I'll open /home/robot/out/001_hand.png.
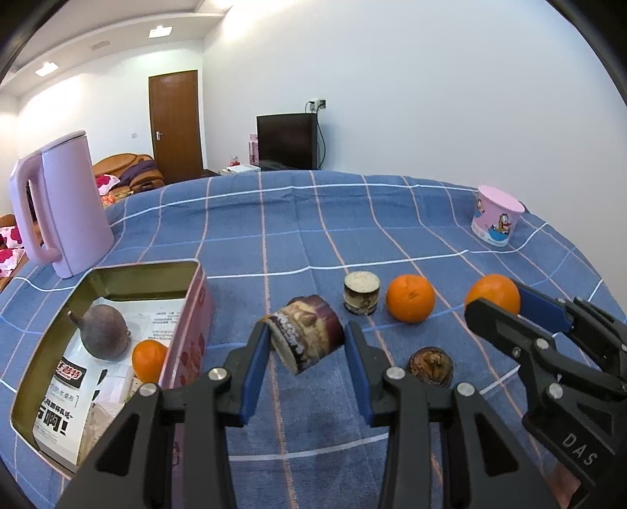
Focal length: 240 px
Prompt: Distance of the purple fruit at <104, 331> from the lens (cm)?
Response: 13.3 centimetres or so.

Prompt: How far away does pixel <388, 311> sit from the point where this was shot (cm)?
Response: I'd say 21.0 centimetres.

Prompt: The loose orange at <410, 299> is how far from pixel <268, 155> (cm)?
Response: Close to 198.3 centimetres.

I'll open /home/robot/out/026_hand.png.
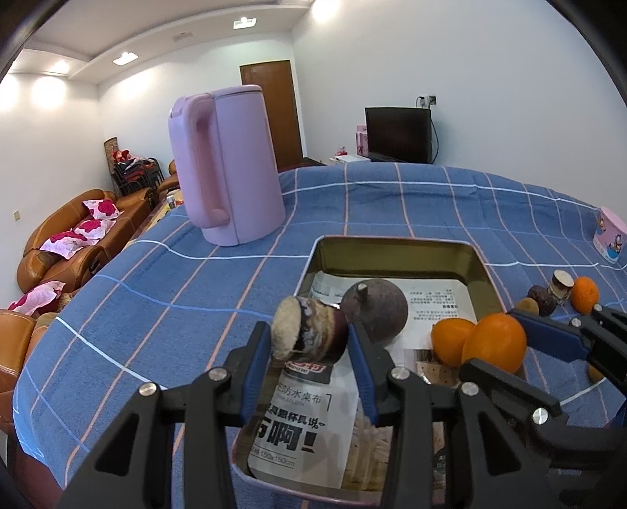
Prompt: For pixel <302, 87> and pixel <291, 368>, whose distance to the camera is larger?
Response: Looks like pixel <302, 87>.

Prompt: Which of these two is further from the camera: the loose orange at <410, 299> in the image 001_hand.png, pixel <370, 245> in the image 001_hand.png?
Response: Pixel <370, 245> in the image 001_hand.png is the farther one.

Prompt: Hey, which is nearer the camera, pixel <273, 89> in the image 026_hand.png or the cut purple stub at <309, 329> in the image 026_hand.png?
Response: I'd say the cut purple stub at <309, 329> in the image 026_hand.png.

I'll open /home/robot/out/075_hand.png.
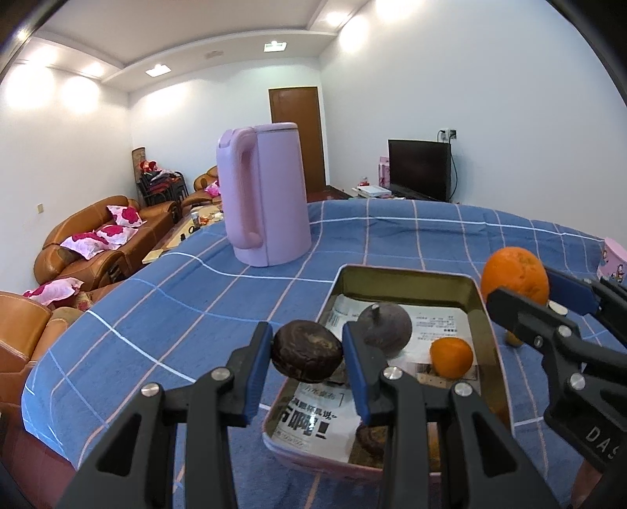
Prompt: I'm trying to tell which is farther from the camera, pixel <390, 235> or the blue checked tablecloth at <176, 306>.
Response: Pixel <390, 235> is further.

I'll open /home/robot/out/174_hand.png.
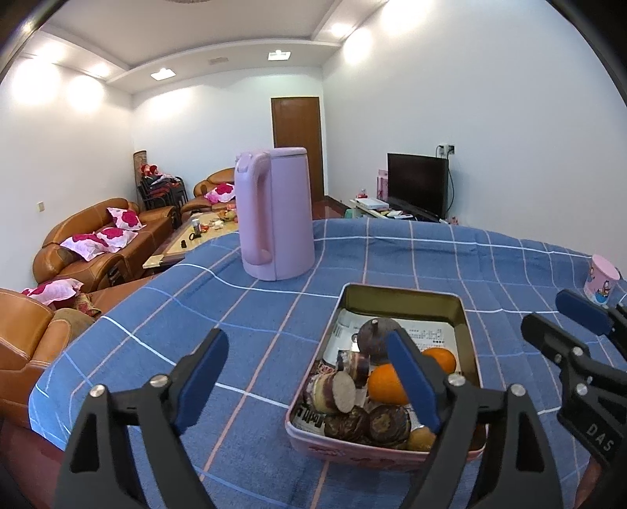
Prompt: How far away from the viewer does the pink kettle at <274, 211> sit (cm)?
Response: The pink kettle at <274, 211> sits about 35.3 centimetres away.

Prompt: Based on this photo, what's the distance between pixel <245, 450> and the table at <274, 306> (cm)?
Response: That's roughly 20.8 centimetres.

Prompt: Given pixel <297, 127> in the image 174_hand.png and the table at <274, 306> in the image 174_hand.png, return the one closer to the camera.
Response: The table at <274, 306> in the image 174_hand.png is closest.

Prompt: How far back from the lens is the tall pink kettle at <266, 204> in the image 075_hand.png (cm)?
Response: 32.4 centimetres.

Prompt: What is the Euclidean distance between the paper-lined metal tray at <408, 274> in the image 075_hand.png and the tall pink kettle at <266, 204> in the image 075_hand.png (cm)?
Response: Roughly 20.8 centimetres in a straight line.

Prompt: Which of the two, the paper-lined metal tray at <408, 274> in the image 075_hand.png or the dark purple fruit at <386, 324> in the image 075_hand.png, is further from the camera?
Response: Farther: the paper-lined metal tray

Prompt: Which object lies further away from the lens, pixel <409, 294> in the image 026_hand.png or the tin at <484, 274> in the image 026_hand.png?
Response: Pixel <409, 294> in the image 026_hand.png is the more distant one.

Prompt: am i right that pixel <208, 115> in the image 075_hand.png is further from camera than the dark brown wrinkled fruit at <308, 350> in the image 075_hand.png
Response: Yes

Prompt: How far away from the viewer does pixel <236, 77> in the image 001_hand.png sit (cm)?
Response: 206.0 centimetres or so.

